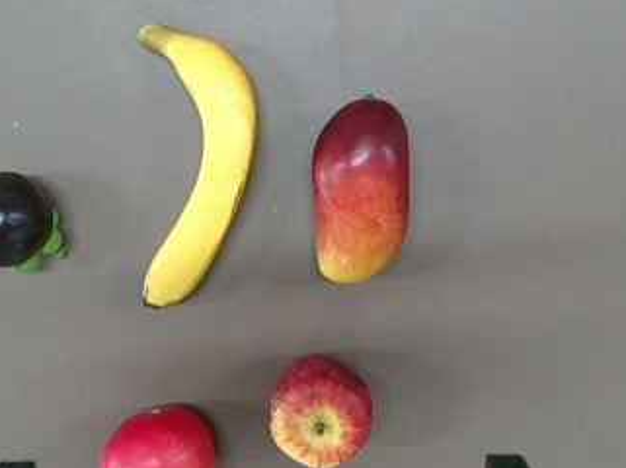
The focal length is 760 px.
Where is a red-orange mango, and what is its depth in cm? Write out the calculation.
Location: (361, 190)
Edges: (361, 100), (361, 281)
Span in the image = 281 - 100 = 181 px
Actual span ≈ 11.7 cm
Depth = focal length * actual span / span in the image = 760 * 11.7 / 181 = 49.1 cm
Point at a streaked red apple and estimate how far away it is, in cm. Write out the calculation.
Location: (320, 414)
Edges: (281, 375), (357, 451)
Span in the image = sqrt((357 - 281)^2 + (451 - 375)^2) = 107 px
Actual span ≈ 6.8 cm
Depth = focal length * actual span / span in the image = 760 * 6.8 / 107 = 48.3 cm
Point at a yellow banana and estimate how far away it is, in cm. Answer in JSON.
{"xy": [205, 164], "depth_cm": 49.3}
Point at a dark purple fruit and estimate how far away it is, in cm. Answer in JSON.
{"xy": [0, 221], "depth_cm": 47.7}
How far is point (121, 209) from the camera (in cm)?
52.8
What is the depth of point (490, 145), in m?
0.52
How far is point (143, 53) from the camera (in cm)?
51.4
